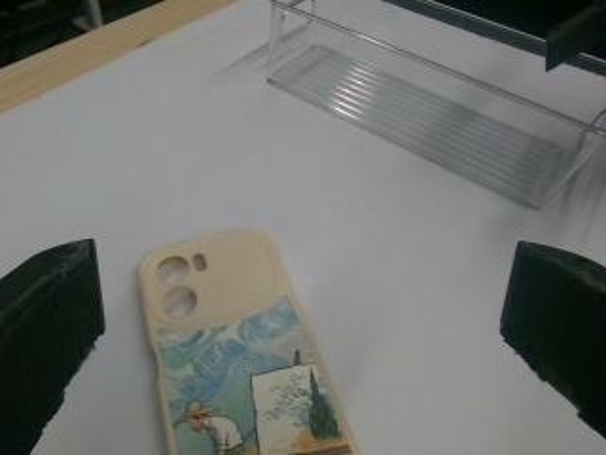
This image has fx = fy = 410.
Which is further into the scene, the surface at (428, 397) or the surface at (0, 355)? Measured from the camera, the farther of the surface at (428, 397) and the surface at (0, 355) is the surface at (428, 397).
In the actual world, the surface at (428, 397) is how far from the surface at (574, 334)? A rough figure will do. The real-world distance between the surface at (428, 397) and the surface at (574, 334) is approximately 7 in.
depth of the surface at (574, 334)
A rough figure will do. From where the picture was taken, the surface at (574, 334) is about 3 in away.
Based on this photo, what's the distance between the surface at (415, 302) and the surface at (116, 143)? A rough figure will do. A straight line from the surface at (415, 302) to the surface at (116, 143) would be 10 in long.
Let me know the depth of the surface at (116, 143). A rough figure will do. From where the picture was taken, the surface at (116, 143) is about 12 in away.
